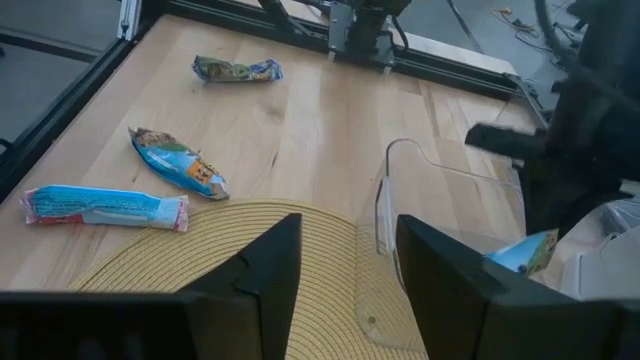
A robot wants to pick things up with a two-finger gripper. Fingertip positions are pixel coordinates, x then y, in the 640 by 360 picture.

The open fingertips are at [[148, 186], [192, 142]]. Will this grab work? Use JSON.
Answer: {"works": true}

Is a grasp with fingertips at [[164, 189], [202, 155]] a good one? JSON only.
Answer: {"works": true}

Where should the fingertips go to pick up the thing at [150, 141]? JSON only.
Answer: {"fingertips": [[151, 188], [202, 149]]}

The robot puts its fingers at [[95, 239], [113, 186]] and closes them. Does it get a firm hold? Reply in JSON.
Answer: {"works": true}

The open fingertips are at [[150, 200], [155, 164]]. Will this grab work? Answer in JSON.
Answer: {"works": false, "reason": "finger_hits_object"}

